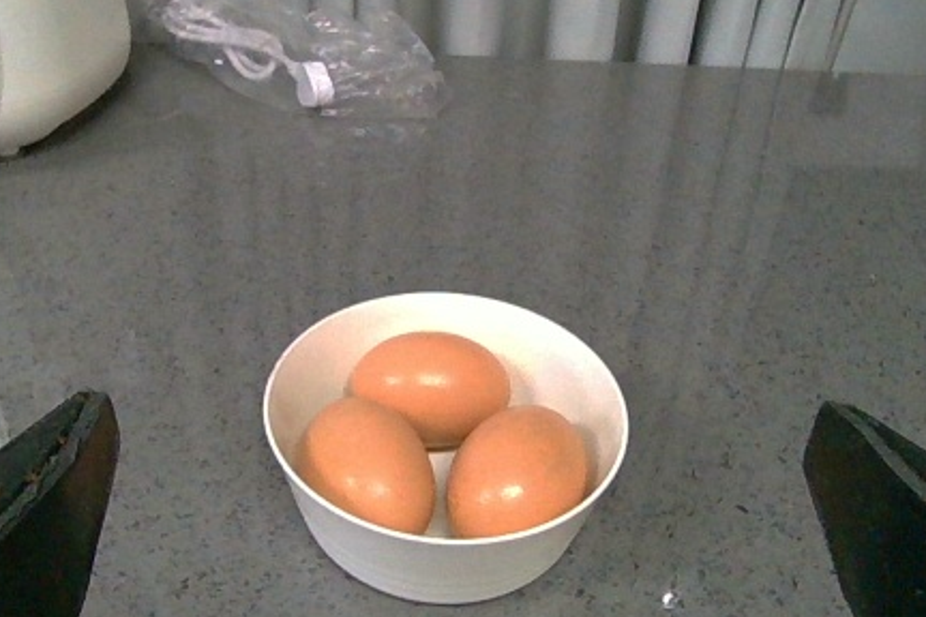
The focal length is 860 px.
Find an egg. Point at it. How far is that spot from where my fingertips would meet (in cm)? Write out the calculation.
Where the fingertips would meet: pixel (446, 425), depth ≈ 10.0 cm
Egg: pixel (517, 474), depth ≈ 25.4 cm
Ahead = object depth − fingertip depth = 25.4 − 10.0 = 15.4 cm
Right of the fingertips ≈ 3.3 cm
Down from the fingertips ≈ 4.9 cm
Total distance = √(ahead² + right² + down²) = √(15.4² + 3.3² + 4.9²) = 16.5 cm
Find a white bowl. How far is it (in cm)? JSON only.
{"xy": [431, 566], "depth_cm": 25.0}
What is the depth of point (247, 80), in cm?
65.3
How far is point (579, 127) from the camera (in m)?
0.601
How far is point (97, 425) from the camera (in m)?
0.095
